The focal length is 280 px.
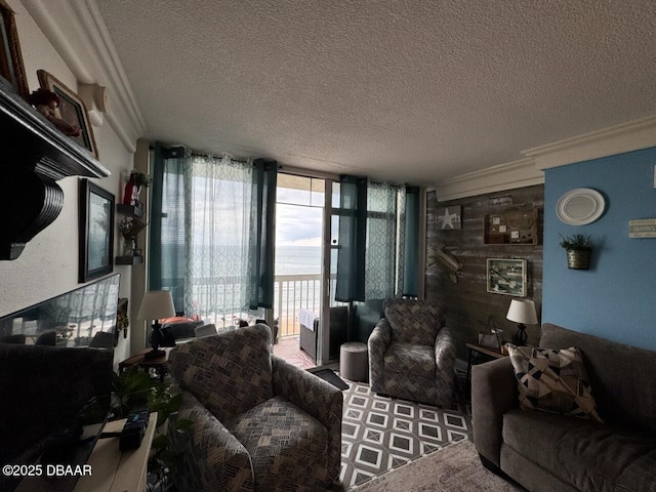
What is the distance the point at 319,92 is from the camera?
64.6 inches

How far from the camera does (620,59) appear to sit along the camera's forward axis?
1.31 meters

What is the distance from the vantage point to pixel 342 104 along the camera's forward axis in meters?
1.76

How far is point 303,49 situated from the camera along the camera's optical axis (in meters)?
1.29

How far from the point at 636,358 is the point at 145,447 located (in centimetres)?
265

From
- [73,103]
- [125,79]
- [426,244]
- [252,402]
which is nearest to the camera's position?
[73,103]

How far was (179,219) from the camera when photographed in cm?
253

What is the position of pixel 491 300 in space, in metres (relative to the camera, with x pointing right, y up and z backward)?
(1.87, -0.63, -3.18)

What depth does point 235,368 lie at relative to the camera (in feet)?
6.03

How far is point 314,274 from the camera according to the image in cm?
448

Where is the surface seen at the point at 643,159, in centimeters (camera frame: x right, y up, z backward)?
(226, 62, -200)

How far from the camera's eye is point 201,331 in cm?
236

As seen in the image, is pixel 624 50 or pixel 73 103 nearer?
pixel 73 103

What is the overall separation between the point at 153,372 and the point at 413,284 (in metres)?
3.09

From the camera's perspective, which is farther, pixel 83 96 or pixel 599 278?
pixel 599 278

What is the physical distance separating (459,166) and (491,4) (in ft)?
7.24

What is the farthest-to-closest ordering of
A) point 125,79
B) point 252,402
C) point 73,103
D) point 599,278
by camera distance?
point 599,278
point 252,402
point 125,79
point 73,103

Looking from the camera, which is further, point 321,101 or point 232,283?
point 232,283

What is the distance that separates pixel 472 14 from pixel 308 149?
1.69 m

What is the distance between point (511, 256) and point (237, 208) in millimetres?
2950

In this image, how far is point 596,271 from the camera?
7.30 ft

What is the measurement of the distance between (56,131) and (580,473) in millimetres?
2397

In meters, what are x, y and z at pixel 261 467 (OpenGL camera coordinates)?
(-0.32, -1.06, -1.33)
